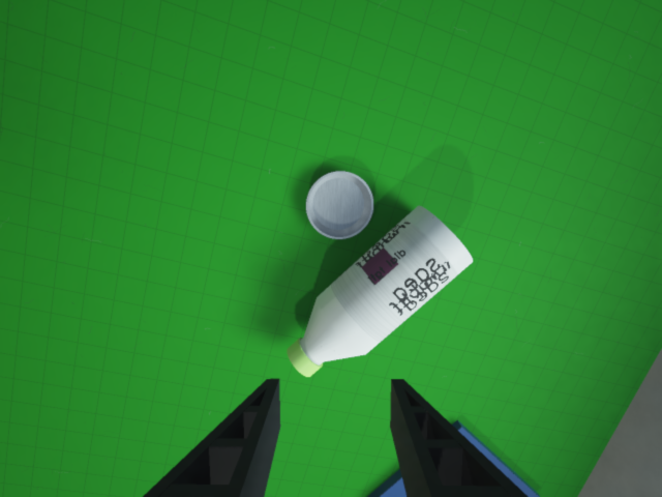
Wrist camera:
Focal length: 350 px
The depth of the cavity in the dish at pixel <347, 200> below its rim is 0.01 meters.
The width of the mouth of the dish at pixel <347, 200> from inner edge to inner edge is 0.05 meters.
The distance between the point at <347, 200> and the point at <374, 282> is 0.08 meters.
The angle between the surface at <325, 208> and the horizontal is 0°.
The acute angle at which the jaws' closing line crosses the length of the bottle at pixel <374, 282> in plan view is 42°.
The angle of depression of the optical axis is 73°.
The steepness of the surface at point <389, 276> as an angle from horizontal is 31°.
